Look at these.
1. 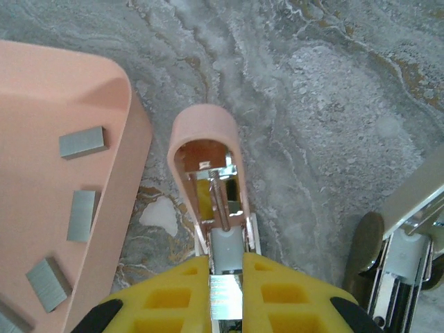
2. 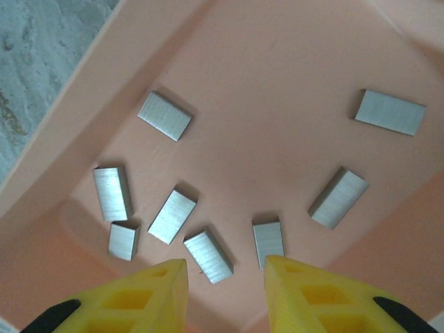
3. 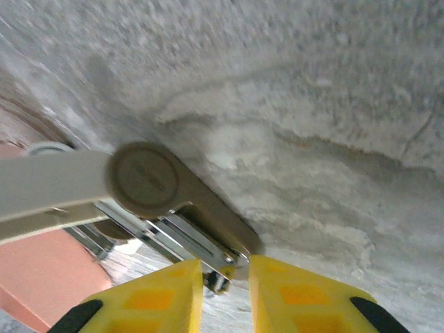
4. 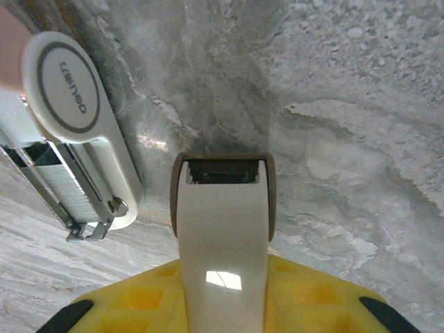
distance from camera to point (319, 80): 7.3 cm
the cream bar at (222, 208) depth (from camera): 6.5 cm
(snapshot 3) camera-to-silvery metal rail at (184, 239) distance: 8.9 cm
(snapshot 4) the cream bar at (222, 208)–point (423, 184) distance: 7.0 cm
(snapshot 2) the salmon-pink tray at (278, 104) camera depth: 11.2 cm
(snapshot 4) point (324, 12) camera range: 6.4 cm
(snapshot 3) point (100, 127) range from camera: 10.2 cm
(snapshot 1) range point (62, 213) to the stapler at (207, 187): 9.6 cm
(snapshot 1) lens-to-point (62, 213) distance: 14.6 cm
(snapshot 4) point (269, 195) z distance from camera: 7.3 cm
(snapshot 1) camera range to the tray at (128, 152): 11.5 cm
